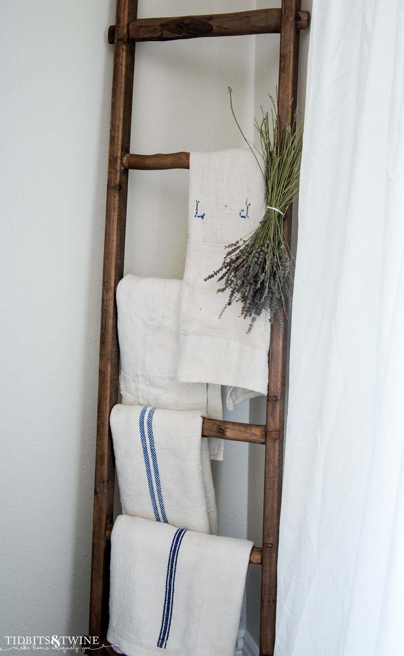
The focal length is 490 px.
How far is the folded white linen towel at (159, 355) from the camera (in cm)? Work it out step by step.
Edges: (169, 279), (169, 409)
Real size ≈ 27.9 cm
Size in pixels = 409 - 279 = 130 px
Distance = focal length · real size / size in pixels = 490 · 27.9 / 130 = 105.2 cm
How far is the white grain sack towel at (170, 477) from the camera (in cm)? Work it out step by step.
Edges: (163, 409), (163, 522)
Real size ≈ 23.8 cm
Size in pixels = 522 - 409 = 113 px
Distance = focal length · real size / size in pixels = 490 · 23.8 / 113 = 103.2 cm
